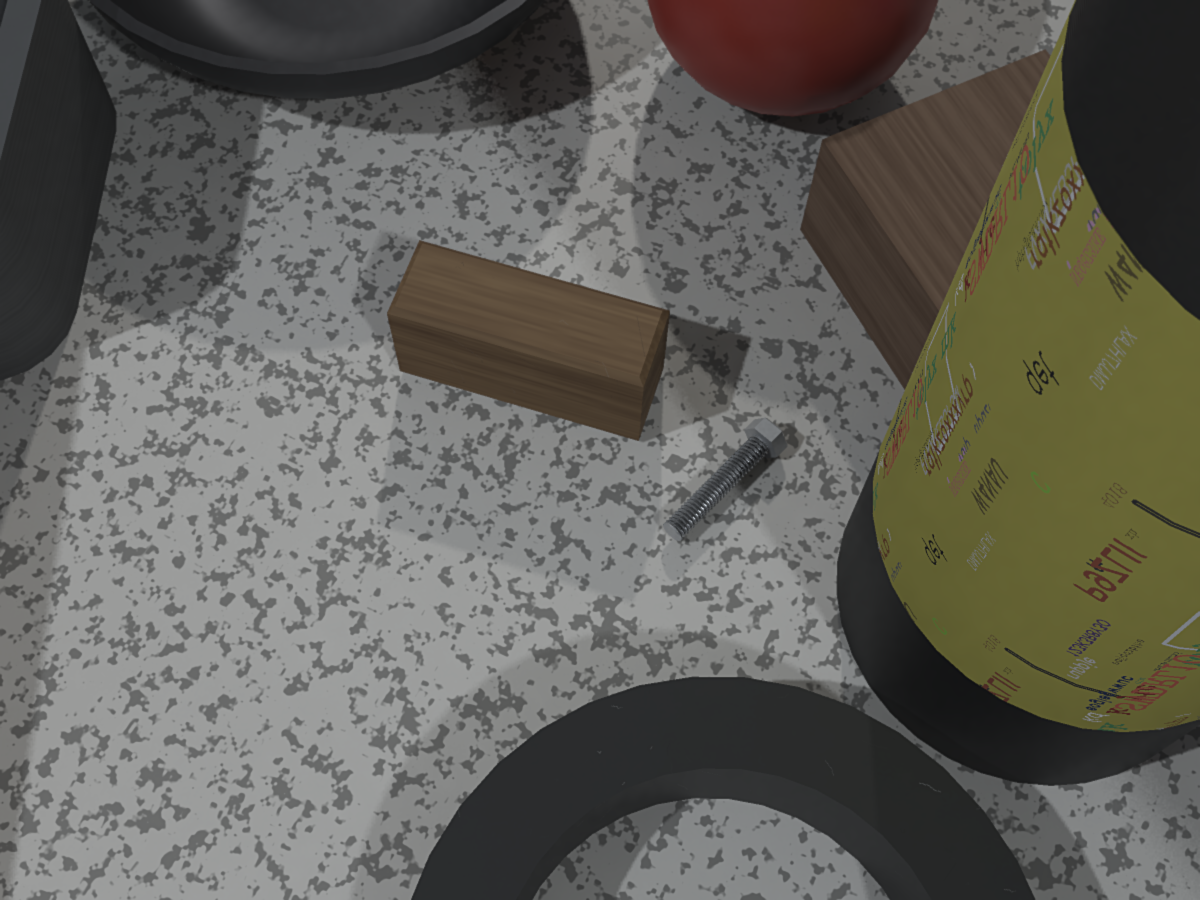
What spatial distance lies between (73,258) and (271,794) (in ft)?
0.405

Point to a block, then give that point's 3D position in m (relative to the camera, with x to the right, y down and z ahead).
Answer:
[529, 339], at (-0.014, -0.021, 0.284)

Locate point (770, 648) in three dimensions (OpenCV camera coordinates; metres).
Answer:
(0.033, 0.039, 0.286)

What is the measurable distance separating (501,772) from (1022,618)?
9.2 cm

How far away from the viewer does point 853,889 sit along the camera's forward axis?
10.49 inches

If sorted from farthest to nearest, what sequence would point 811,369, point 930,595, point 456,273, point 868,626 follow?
point 811,369 → point 456,273 → point 868,626 → point 930,595

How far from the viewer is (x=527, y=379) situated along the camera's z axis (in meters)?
0.294

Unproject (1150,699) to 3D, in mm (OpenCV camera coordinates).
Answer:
(83, 38, 222)

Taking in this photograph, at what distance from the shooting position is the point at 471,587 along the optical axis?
290 mm

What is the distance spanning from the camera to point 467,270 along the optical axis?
11.45 inches

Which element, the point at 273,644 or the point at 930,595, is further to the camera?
the point at 273,644

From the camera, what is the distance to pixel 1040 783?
0.274 metres

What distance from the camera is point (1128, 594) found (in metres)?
0.192

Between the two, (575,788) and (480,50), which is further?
(480,50)

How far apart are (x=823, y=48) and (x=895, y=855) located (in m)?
0.160

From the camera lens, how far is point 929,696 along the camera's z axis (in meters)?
0.260

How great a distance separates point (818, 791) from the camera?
250 millimetres

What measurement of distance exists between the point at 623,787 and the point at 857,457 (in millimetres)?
92
